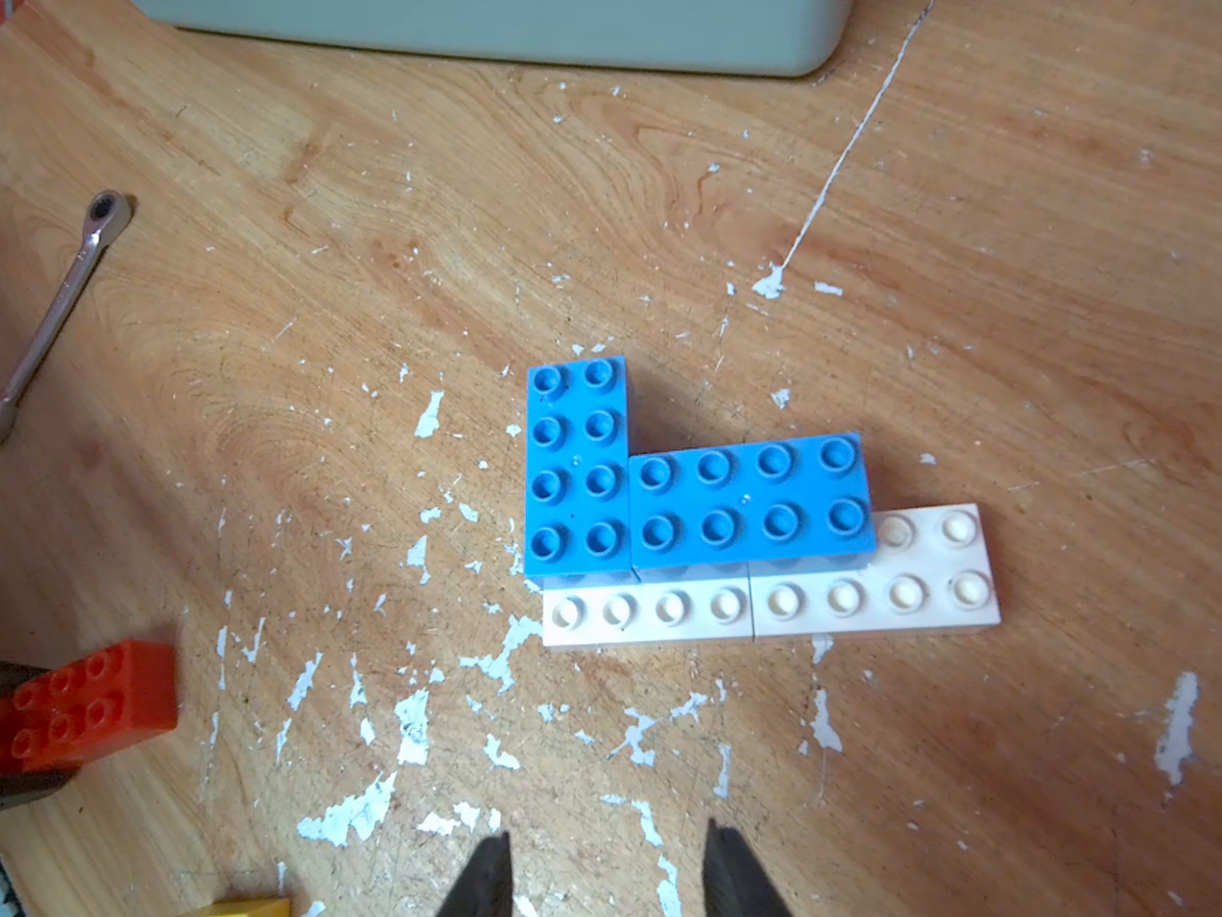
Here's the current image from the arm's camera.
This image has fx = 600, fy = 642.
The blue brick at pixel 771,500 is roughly 3 centimetres across.
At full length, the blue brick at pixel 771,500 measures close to 6 centimetres.
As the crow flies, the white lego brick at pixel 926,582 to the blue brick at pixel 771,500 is 5 centimetres.
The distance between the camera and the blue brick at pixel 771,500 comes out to 16 centimetres.
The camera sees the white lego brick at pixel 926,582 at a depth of 17 centimetres.
